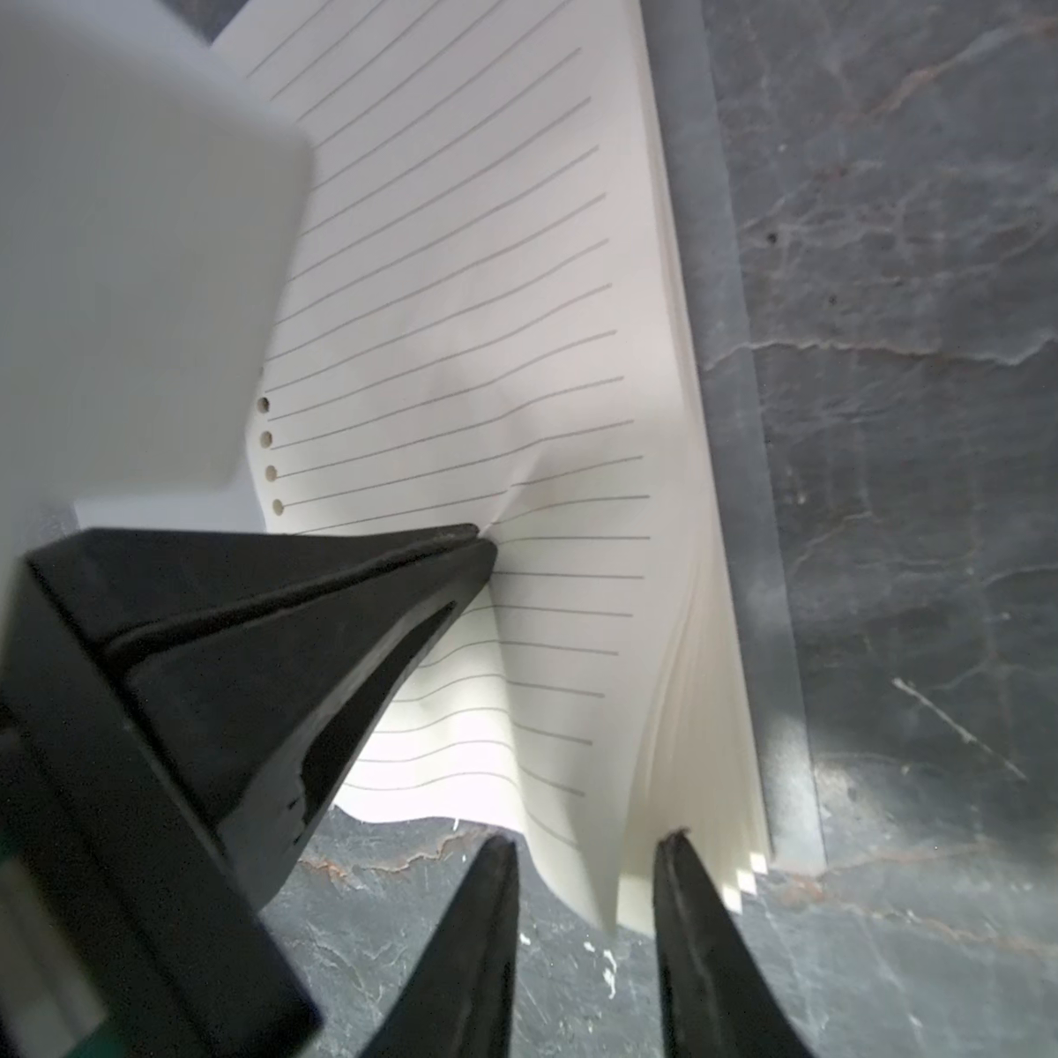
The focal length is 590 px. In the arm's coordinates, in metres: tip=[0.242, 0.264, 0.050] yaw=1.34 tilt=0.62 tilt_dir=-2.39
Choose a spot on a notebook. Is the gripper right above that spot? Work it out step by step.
Notebook: pixel (482, 372)
Where the gripper would land: (663, 774)
Gap right in the image ≈ -0.047 m
Gap up in the image ≈ 0.077 m
Image right, in the arm's axes = (cos(yaw), sin(yaw)) = (cos(1.34), sin(1.34)) = (0.229, 0.973)
Image up, in the arm's axes = (-sin(yaw), cos(yaw)) = (-0.973, 0.229)
Move = gap right × image right + gap up × image up = -0.047 × (0.229, 0.973) + 0.077 × (-0.973, 0.229) = (-0.086, -0.028) m
Goal = tip + move = (0.242, 0.264) + (-0.086, -0.028) = (0.156, 0.236) m
Distance to move = √((-0.086)² + (-0.028)²) = 0.090 m
Lined up (within 0.02 m)? 0.090 ≥ 0.02, so no
